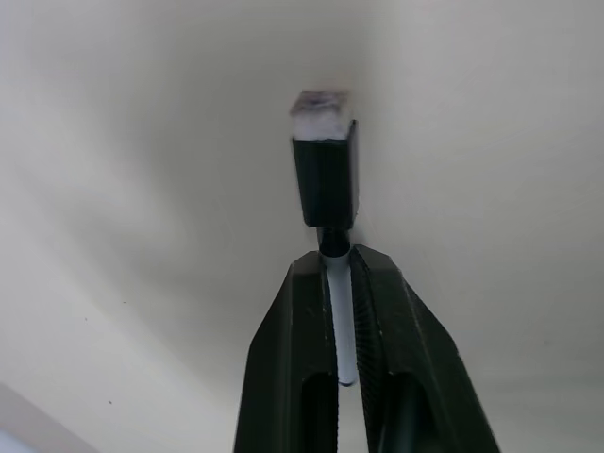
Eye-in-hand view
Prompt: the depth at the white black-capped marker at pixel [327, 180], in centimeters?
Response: 7.8

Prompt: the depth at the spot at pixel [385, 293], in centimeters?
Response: 7.4

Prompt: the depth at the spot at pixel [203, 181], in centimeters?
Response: 10.0

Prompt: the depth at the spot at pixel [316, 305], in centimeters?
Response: 7.2

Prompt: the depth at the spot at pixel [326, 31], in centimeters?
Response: 7.0

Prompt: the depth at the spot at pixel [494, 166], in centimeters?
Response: 7.8

